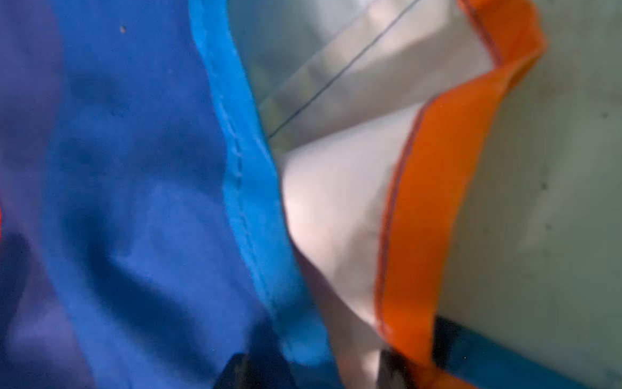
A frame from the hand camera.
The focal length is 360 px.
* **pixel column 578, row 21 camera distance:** 64 mm
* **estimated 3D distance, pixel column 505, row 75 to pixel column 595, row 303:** 45 mm
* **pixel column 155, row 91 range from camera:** 97 mm
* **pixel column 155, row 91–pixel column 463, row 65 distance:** 78 mm
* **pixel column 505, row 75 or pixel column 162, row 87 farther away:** Pixel column 162, row 87
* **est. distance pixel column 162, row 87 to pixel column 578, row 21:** 95 mm
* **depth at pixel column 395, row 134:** 75 mm
